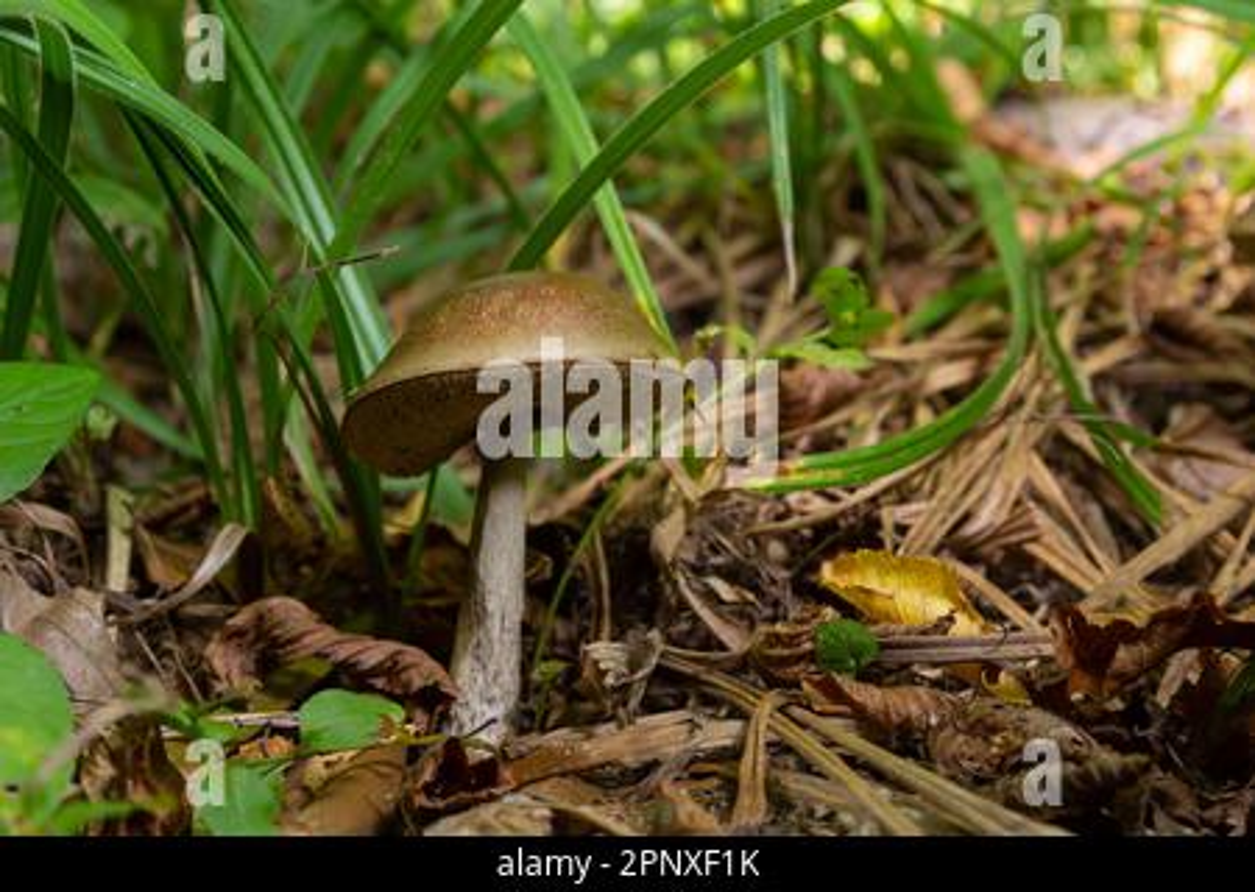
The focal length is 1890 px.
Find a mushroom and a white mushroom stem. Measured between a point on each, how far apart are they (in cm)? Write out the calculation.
Mushroom: at (450, 419), depth ≈ 41.6 cm
White mushroom stem: at (492, 606), depth ≈ 42.9 cm
Offset across the image ≈ 4.3 cm
Depth offset = 42.9 - 41.6 = 1.3 cm
Distance = √(offset across the image² + depth offset²) = √(4.3² + 1.3²) = 4.5 cm
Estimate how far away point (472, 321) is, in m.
0.39
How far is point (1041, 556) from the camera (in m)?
0.47
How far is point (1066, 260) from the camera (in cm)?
58.3
